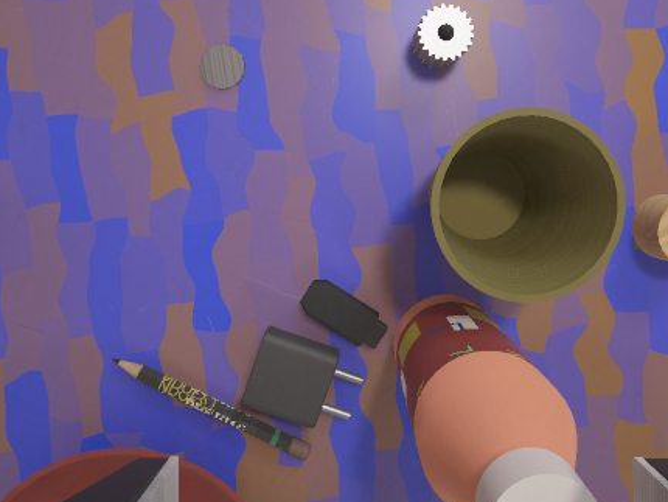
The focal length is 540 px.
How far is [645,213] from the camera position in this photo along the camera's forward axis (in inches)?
10.36

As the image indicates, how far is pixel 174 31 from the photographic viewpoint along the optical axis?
26.4cm

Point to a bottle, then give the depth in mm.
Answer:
[497,442], 162 mm

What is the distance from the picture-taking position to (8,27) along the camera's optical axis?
0.27 m

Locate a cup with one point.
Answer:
(527, 204)

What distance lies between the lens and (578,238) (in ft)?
0.71

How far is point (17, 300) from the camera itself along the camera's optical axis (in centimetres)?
28.8

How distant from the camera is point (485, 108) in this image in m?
0.27

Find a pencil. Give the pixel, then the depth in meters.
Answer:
(218, 409), 0.285 meters

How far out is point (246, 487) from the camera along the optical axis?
30.0cm

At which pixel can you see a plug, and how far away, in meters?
(344, 314), 0.275 meters

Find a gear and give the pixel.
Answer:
(448, 28)

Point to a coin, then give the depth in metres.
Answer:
[222,66], 0.264 metres

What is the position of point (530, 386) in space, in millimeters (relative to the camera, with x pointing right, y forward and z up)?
(63, 178, -43)

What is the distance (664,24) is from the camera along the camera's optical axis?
25.7cm

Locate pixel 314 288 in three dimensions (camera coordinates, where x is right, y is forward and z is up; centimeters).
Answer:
(-0.9, 27.4, -1.7)
